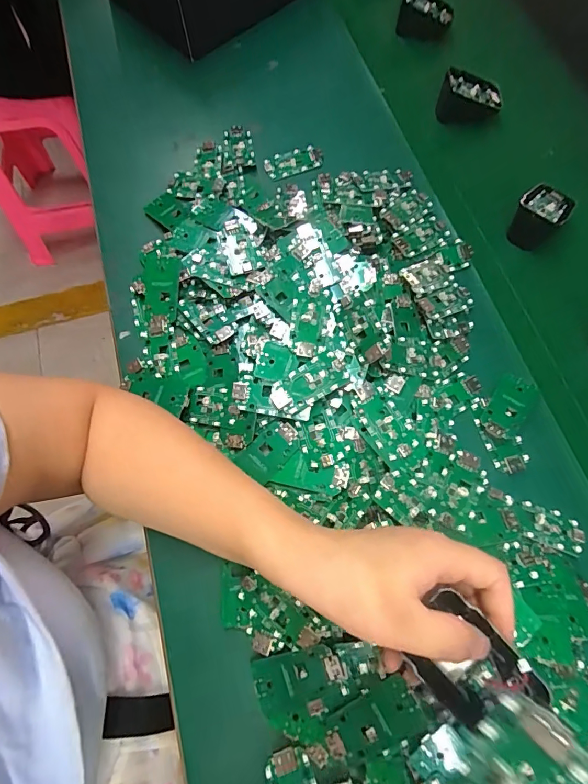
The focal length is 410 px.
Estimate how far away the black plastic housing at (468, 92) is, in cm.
47.6
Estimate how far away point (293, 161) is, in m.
0.449
